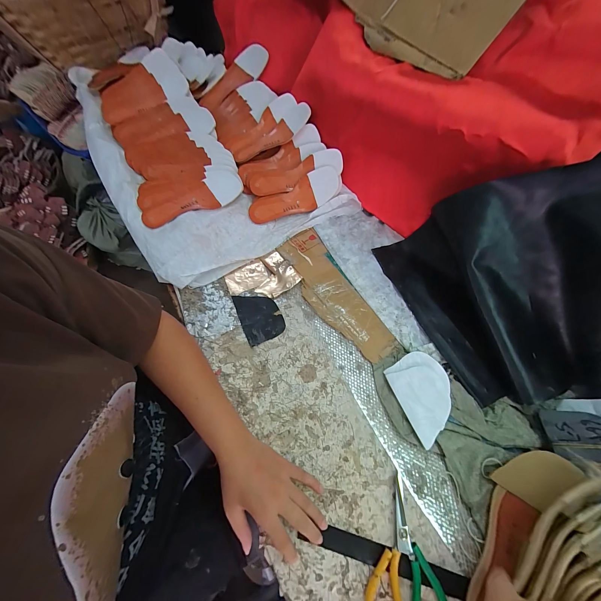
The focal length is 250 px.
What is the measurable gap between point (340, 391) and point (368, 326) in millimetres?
140

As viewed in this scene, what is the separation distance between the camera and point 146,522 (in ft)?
1.130

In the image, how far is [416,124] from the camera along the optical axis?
1.607ft

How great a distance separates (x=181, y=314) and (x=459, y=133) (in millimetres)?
604

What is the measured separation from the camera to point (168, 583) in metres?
0.365

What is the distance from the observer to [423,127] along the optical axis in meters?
0.483

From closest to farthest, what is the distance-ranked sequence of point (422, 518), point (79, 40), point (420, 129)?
point (422, 518) < point (420, 129) < point (79, 40)

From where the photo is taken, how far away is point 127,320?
0.322 m

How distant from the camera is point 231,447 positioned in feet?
1.170

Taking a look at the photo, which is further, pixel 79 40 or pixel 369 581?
pixel 79 40

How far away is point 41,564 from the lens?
0.166 m

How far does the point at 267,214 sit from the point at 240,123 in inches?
13.73

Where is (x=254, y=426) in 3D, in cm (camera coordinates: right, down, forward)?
(-7.4, 20.4, 41.1)

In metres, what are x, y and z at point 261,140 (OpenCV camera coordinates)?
(-0.102, -0.422, 0.670)

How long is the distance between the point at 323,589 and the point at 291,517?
0.334ft

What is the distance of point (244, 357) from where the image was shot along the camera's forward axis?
46.4 centimetres

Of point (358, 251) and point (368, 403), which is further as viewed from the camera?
point (358, 251)

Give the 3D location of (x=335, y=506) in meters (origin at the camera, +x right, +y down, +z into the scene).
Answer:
(0.052, 0.302, 0.374)

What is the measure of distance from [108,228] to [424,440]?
51.92 inches

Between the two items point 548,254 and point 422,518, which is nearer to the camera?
point 422,518

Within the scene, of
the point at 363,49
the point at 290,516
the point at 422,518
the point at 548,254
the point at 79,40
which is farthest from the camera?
the point at 79,40

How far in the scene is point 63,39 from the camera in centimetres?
72.3

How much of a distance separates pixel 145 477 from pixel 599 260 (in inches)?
30.16
